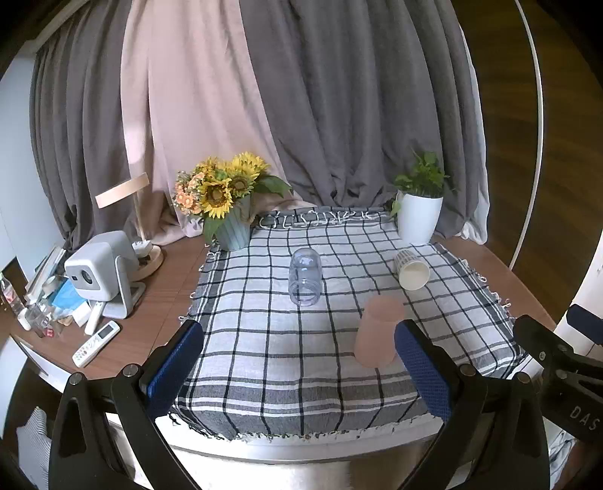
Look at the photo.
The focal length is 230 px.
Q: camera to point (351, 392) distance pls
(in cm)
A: About 29.7 centimeters from the camera.
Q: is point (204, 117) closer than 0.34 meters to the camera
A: no
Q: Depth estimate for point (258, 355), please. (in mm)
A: Looks like 370 millimeters.
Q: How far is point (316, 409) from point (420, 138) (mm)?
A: Straight line: 738 millimeters.
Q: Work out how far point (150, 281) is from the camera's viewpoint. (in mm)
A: The camera is 578 millimeters from point (150, 281).
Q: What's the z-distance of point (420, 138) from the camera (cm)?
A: 57.4 centimeters or so.
